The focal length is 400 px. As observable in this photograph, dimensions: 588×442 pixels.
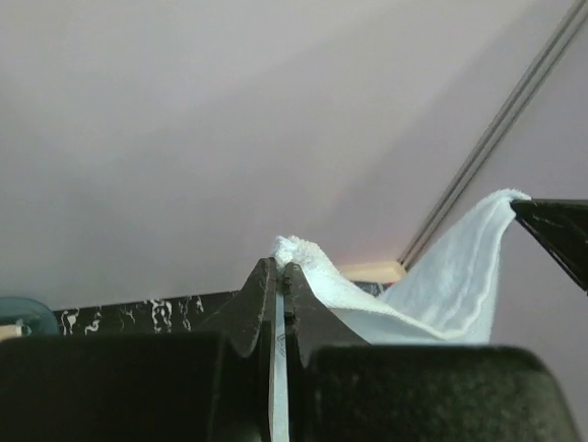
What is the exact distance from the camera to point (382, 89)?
2.217 feet

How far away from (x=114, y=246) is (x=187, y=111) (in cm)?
27.9

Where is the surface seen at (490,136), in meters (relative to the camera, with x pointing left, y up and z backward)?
(-0.430, 0.185, -0.872)

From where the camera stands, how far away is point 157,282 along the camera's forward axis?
2.567 feet

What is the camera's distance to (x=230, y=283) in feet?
2.883

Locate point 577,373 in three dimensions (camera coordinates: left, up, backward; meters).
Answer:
(-0.534, -0.287, -0.748)

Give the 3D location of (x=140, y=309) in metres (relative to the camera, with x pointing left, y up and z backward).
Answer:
(0.306, -0.176, -0.780)

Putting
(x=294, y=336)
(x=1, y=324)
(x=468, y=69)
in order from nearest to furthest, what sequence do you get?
(x=294, y=336)
(x=1, y=324)
(x=468, y=69)

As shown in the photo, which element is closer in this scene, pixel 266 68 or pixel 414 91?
pixel 266 68

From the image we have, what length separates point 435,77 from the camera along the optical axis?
70.3cm

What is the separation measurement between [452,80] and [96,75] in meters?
0.591

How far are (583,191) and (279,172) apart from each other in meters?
0.567

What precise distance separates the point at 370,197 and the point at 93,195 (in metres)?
0.541

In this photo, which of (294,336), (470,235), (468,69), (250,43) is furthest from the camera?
(468,69)

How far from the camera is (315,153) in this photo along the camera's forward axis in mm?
712

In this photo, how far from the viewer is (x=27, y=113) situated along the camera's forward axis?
1.561ft

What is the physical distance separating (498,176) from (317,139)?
0.456 metres

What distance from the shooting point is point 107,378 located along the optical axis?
31mm

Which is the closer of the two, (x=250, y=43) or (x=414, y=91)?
(x=250, y=43)

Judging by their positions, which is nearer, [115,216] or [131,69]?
[131,69]

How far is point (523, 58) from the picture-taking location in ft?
2.494

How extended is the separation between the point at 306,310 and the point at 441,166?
2.864 ft

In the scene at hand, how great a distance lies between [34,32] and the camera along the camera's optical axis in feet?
1.392
